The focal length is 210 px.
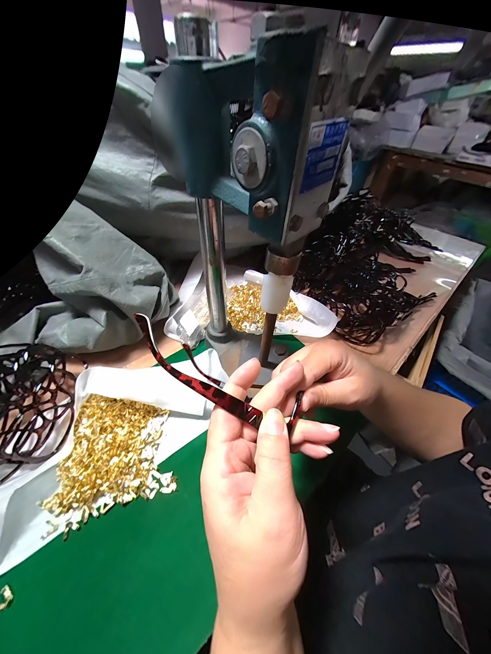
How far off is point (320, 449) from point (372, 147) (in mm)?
2288

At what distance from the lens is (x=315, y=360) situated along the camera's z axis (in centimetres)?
17.9

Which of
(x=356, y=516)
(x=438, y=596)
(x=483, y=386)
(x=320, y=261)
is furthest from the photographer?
(x=483, y=386)

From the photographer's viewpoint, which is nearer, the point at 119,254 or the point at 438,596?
the point at 438,596

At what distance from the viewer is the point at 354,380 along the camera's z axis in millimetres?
186

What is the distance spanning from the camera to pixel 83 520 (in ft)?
0.77

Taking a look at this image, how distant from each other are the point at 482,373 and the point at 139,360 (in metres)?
0.84

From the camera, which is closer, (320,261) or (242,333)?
(242,333)

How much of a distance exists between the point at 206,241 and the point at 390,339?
40.7cm

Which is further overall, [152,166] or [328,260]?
[328,260]

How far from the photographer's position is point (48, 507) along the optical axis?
239mm

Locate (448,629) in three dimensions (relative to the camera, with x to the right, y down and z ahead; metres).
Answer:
(0.124, 0.184, 0.131)

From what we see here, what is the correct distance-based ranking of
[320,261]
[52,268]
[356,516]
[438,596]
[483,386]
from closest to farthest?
[438,596] → [356,516] → [52,268] → [320,261] → [483,386]

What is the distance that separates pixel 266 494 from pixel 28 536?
0.969 ft

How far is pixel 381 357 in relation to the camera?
40.7 cm

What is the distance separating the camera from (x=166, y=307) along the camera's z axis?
39.1 cm

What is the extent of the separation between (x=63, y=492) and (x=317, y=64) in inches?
16.26

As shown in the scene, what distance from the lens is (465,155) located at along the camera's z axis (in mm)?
1638

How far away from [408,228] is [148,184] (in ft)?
2.58

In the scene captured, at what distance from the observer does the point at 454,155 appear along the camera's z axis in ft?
5.70

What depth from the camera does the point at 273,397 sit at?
0.15 m

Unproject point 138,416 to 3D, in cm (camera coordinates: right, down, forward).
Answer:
(-15.0, 12.6, 30.1)

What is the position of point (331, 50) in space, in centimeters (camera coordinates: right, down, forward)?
(3.8, -12.4, 9.6)
